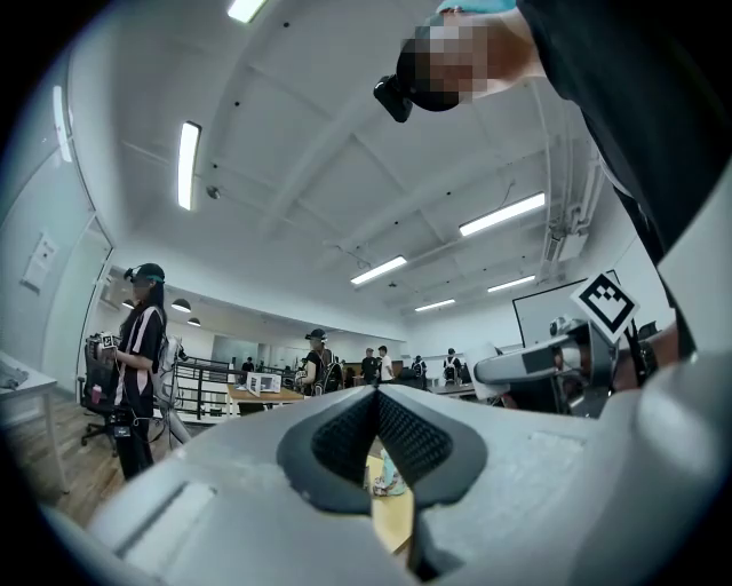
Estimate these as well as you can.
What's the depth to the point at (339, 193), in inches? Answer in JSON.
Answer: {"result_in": 90.3}
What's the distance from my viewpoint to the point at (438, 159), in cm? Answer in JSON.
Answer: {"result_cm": 174.9}
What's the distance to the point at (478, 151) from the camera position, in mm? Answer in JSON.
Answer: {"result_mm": 1525}
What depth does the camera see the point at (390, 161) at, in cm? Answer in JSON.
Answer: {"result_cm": 184.7}
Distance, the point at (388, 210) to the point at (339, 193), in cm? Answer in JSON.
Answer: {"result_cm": 77.6}
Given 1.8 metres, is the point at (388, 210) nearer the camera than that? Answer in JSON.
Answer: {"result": false}
